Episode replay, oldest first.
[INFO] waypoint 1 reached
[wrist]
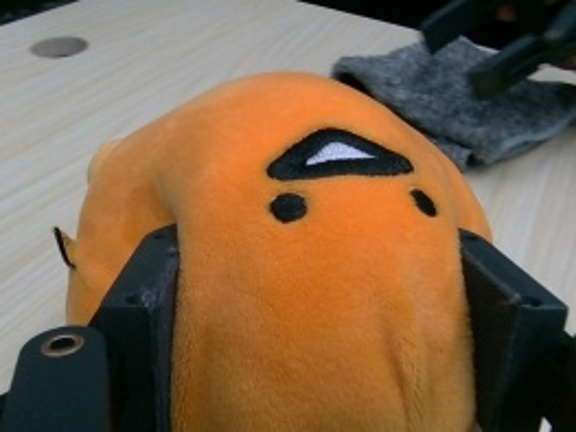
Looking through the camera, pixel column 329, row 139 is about 3.6 in away.
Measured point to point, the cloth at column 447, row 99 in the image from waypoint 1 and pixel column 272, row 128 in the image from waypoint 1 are 11.1 in apart.
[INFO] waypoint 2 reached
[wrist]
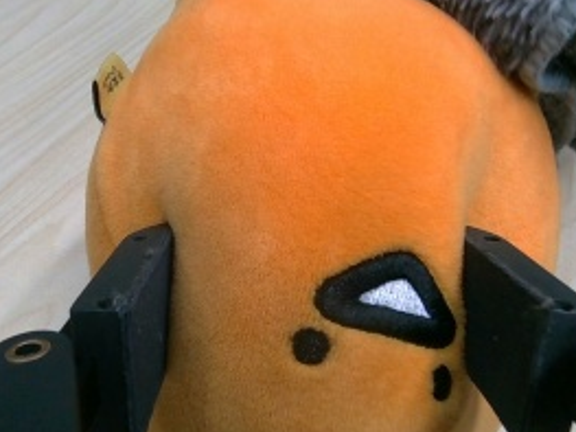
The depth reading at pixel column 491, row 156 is 3.9 in.
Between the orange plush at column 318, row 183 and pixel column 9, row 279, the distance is 5.5 in.
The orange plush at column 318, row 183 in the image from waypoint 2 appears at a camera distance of 3.2 in.
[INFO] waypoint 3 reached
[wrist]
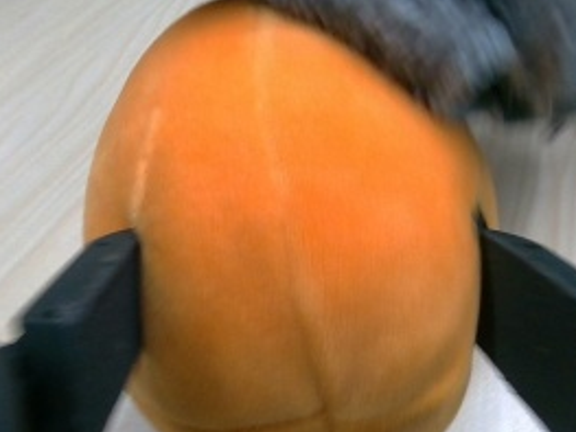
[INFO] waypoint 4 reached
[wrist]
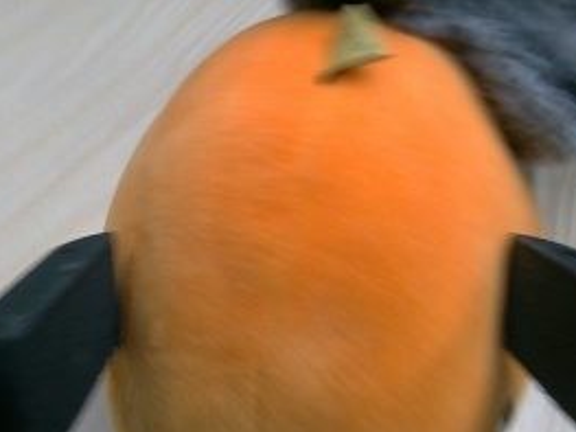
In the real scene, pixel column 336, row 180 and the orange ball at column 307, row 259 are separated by 0.6 in, point to point.
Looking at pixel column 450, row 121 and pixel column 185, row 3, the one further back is pixel column 185, row 3.
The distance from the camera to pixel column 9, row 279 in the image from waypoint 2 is 6.6 in.
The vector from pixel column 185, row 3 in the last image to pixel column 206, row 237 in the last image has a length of 12.8 in.
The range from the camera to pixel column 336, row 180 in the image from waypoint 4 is 3.1 in.
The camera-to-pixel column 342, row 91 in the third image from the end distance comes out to 3.4 in.
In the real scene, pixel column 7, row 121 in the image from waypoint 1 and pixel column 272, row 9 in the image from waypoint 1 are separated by 12.3 in, point to point.
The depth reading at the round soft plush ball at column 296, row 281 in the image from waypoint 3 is 3.1 in.
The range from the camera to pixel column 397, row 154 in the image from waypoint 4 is 3.3 in.
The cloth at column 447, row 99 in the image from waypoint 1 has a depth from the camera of 13.4 in.
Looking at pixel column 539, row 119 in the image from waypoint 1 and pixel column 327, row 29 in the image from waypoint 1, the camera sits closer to pixel column 539, row 119 in the image from waypoint 1.
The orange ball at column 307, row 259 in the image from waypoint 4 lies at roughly 3.0 in from the camera.
